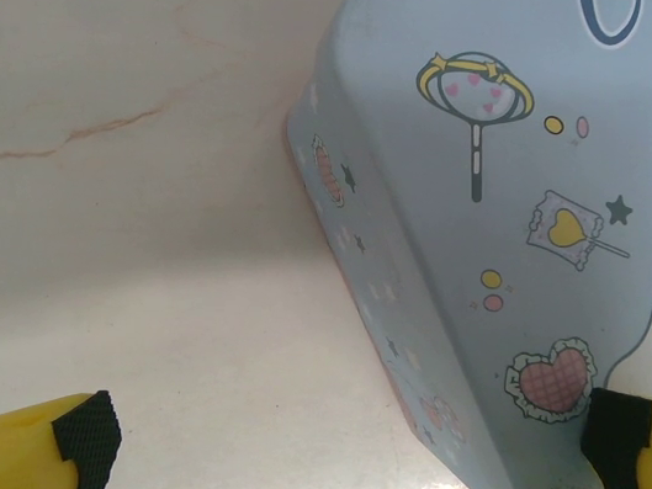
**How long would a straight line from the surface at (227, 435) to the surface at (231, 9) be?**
around 12.7 centimeters

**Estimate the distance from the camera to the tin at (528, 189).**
around 8.7 centimeters

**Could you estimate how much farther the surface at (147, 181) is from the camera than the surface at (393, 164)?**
around 5.7 centimeters

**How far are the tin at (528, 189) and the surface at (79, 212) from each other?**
around 11.6 centimeters

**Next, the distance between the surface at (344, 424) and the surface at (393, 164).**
around 10.1 centimeters

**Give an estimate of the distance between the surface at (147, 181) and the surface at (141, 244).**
around 1.8 centimeters

